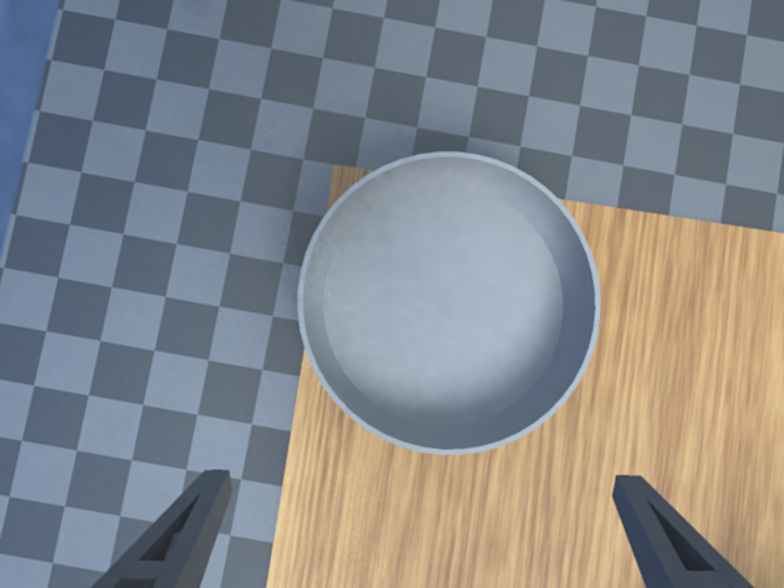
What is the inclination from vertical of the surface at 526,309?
90°
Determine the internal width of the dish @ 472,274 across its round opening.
8.7 centimetres
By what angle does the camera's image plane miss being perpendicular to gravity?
4°
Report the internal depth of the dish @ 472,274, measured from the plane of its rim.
1.7 centimetres
